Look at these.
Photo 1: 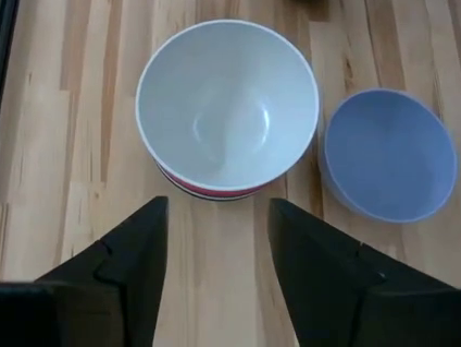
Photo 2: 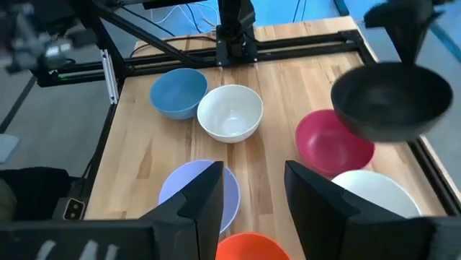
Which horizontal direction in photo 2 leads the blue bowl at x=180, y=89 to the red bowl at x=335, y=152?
right
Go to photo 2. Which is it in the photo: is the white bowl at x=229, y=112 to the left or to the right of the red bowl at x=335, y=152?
left
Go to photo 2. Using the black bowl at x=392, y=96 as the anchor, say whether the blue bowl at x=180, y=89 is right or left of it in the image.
left
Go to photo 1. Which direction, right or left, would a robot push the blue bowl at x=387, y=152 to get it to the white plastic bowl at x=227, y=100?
left
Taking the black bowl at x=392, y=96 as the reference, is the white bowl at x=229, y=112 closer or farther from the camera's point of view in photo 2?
farther
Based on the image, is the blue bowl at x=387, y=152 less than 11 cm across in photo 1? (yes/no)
no
